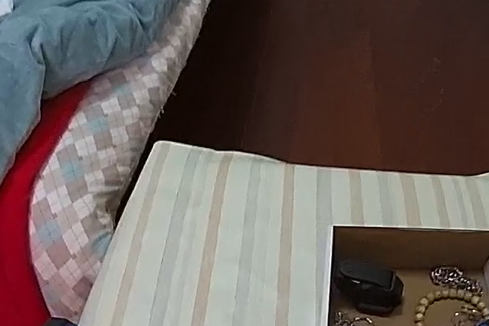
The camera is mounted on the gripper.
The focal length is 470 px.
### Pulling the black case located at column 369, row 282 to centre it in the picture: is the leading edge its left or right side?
Left.

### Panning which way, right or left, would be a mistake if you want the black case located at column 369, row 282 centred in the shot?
Left.

